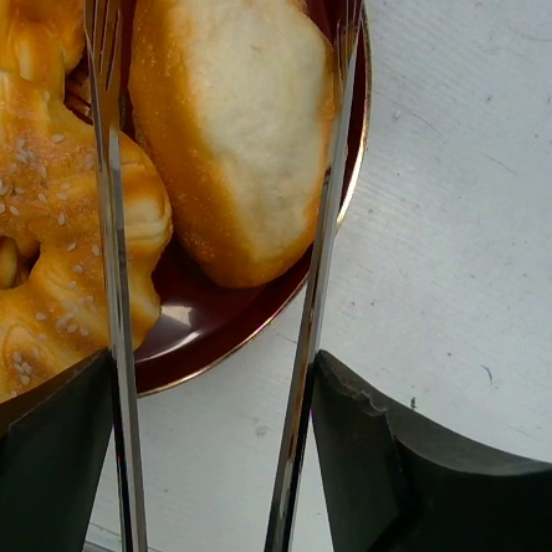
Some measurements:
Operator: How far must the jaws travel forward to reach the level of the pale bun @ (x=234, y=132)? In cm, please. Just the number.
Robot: 8.7
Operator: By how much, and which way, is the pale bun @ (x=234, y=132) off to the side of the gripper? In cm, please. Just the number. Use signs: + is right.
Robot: +0.6
